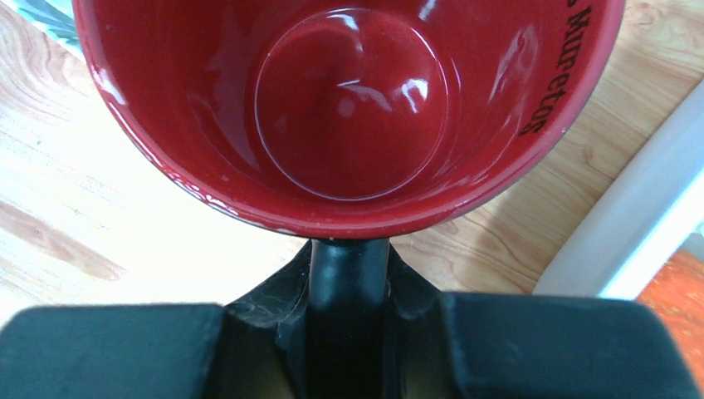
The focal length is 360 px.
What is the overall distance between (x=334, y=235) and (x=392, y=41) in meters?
0.107

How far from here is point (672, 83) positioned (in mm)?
180

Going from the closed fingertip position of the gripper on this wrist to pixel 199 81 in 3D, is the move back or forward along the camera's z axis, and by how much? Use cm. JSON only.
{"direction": "back", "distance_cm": 3.9}

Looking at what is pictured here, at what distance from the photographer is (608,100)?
181mm

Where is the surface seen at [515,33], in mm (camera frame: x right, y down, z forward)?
(49, -47, 103)

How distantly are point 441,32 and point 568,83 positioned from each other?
0.076m

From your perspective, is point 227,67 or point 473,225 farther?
point 473,225

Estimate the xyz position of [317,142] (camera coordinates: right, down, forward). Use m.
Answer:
(-0.013, -0.022, 0.145)

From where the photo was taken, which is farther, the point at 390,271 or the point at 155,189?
the point at 155,189

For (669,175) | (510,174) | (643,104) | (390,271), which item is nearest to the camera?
(510,174)

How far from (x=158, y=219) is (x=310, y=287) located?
0.472 feet

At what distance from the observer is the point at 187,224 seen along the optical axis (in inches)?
7.57

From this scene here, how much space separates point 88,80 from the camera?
194mm

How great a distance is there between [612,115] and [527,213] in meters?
0.066

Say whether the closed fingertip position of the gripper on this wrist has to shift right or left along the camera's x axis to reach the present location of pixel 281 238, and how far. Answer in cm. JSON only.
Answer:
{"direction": "left", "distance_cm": 3.0}

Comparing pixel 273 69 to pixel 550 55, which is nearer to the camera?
pixel 550 55

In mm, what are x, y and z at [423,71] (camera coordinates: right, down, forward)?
(30, -51, 143)

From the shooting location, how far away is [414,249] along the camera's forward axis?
0.187 meters

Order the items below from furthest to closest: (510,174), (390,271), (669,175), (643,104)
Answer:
1. (643,104)
2. (669,175)
3. (390,271)
4. (510,174)

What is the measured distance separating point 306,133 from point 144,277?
12.8 cm

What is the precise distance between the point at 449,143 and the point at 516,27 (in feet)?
0.148

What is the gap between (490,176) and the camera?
69 mm

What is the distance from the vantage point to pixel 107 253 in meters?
0.195

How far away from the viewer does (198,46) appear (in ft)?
0.360

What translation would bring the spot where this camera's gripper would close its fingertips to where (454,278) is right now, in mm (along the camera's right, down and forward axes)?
(61, 24, 37)

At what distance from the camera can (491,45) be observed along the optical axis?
11.4cm

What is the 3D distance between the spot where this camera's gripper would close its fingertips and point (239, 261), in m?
0.069
